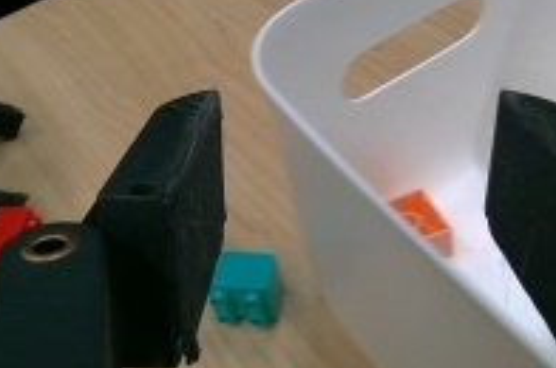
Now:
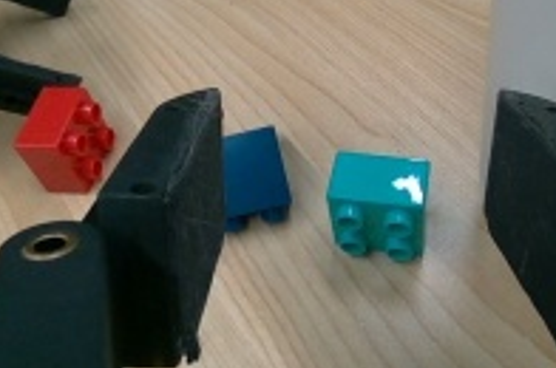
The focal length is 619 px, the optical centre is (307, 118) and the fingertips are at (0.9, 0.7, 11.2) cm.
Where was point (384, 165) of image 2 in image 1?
[244, 259]
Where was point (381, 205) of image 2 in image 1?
[240, 289]
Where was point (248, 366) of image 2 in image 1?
out of view
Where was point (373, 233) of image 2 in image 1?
[238, 309]
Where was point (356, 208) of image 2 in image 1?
[222, 292]
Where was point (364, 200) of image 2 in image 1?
[229, 286]
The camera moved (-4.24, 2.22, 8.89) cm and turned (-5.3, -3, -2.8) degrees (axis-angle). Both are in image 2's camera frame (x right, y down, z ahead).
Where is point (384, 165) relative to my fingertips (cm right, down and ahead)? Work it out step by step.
Match in image 1: (244, 259)
Lens distortion: small
Corrected for the turn = (244, 259) rotated by (5.3, 3, 2.8) degrees = (272, 197)
Disparity in x = 272 - 384 = -112 px
Pixels from centre = 272 - 307 = -35 px
Depth = (focal length × move right - pixels from centre × move ahead) / disparity = (619 × (-4.24) - (-35) × 8.89) / (-112) = (-2624.56 - (-311.15)) / (-112) = -2313.41 / (-112) = 20.7 cm
Right of the camera = (x - centre x) × depth / focal length = (384 - 307) × 20.7 / 619 = 2.6 cm
Down from the camera = (y - centre y) × depth / focal length = (165 - 118) × 20.7 / 619 = 1.6 cm
Offset = (right, down, depth) - fingertips = (2.6, 1.6, 20.7) - (0.9, 0.7, 11.2) = (1.7, 0.9, 9.5) cm
Would closing now pinch that exact spot? no
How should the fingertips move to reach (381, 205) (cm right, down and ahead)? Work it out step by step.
Match in image 1: (240, 289)
Lens distortion: small
Corrected for the turn = (240, 289) rotated by (5.3, 3, 2.8) degrees = (267, 226)
Disparity in x = 267 - 381 = -114 px
Pixels from centre = 267 - 307 = -40 px
Depth = (focal length × move right - pixels from centre × move ahead) / disparity = (619 × (-4.24) - (-40) × 8.89) / (-114) = (-2624.56 - (-355.6)) / (-114) = -2268.96 / (-114) = 19.9 cm
Right of the camera = (x - centre x) × depth / focal length = (381 - 307) × 19.9 / 619 = 2.4 cm
Down from the camera = (y - centre y) × depth / focal length = (205 - 118) × 19.9 / 619 = 2.8 cm
Offset = (right, down, depth) - fingertips = (2.4, 2.8, 19.9) - (0.9, 0.7, 11.2) = (1.5, 2.1, 8.7) cm
Would closing now pinch that exact spot? no
